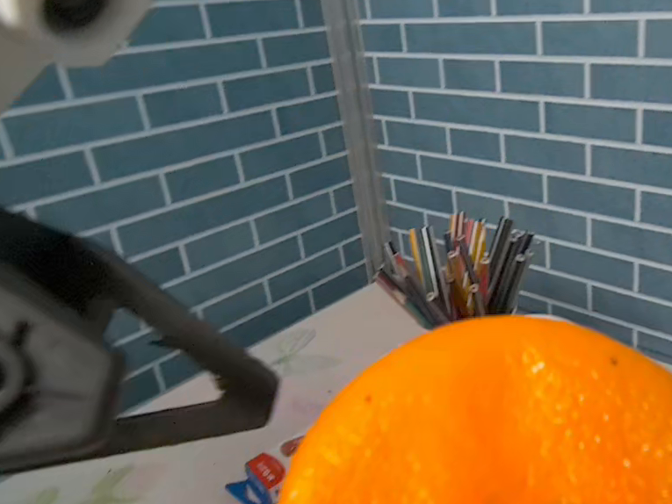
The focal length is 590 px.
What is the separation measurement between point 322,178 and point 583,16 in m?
0.443

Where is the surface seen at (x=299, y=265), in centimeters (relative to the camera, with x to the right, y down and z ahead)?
(-3.8, 2.0, 90.3)

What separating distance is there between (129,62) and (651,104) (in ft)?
1.828

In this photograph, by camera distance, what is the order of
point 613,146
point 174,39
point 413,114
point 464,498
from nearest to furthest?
point 464,498
point 613,146
point 174,39
point 413,114

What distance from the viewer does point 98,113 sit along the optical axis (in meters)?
0.725

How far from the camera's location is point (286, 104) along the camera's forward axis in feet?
2.773

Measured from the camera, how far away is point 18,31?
0.551 feet

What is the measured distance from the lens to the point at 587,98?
0.595m

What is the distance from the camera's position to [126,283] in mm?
200

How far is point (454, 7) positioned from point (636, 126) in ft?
0.884

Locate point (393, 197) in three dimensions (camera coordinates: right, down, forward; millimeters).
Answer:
(96, -76, 919)

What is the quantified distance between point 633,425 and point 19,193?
71.6 centimetres

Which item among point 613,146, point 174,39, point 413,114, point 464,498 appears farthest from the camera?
point 413,114

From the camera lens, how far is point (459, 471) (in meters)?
0.069

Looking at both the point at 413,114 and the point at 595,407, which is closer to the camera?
the point at 595,407

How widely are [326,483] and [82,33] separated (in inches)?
5.53

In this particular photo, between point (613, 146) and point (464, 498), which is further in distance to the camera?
point (613, 146)

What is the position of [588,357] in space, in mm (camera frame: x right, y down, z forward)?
(34, 14, 74)

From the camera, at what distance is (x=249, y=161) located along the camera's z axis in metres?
0.830

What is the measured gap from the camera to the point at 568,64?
601mm

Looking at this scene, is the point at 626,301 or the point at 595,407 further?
the point at 626,301

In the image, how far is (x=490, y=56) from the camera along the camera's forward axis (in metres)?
0.685

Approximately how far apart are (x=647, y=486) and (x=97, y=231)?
739mm
